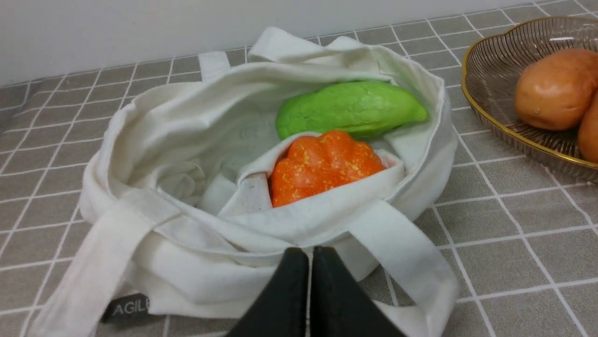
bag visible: YES
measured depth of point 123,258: 20.4 centimeters
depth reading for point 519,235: 28.6 centimeters
